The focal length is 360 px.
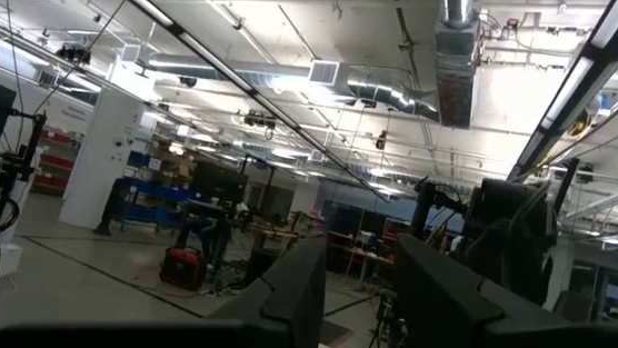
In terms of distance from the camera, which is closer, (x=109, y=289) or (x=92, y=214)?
(x=109, y=289)

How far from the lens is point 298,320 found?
0.061 m

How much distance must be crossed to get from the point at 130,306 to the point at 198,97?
3649 mm

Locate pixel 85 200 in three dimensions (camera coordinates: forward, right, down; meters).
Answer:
(5.383, -3.255, 0.393)

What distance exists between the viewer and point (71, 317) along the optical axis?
2692mm

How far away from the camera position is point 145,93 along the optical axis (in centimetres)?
574.4

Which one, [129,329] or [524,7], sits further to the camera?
[524,7]

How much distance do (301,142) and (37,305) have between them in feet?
13.034

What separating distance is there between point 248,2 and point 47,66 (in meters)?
3.731

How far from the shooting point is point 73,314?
276.0cm

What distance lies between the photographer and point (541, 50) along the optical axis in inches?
110.42

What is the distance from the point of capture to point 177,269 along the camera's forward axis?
4078 millimetres

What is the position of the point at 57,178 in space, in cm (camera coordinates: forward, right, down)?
(576.6, -390.3, 7.3)

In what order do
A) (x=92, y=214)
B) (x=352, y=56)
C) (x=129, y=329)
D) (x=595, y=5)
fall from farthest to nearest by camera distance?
(x=92, y=214) → (x=352, y=56) → (x=595, y=5) → (x=129, y=329)

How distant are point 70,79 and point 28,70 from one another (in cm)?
49.0

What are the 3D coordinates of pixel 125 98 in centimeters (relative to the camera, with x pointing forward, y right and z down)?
(575.2, -284.4, -116.9)

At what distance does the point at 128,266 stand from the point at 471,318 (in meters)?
4.790

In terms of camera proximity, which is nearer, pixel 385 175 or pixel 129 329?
pixel 129 329

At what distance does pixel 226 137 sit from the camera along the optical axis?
240.96 inches

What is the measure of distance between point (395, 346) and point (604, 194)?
10.701ft

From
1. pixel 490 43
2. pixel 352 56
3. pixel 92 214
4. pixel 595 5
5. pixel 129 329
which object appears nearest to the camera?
pixel 129 329

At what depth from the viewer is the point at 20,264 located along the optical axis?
11.414 feet

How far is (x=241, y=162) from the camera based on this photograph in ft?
19.325
